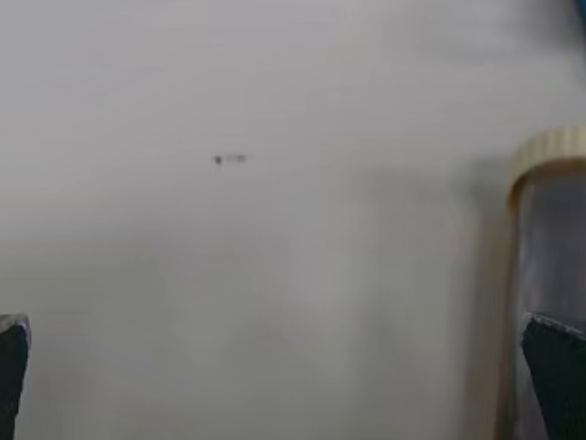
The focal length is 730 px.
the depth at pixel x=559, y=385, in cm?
It's 9.5 cm away.
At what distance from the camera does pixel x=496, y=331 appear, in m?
0.183 m, roughly.
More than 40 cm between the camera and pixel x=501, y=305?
no
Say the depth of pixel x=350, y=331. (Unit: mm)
182 mm.
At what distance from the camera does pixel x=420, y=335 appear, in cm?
Somewhere near 18.2 cm.
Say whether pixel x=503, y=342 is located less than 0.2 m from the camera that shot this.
yes
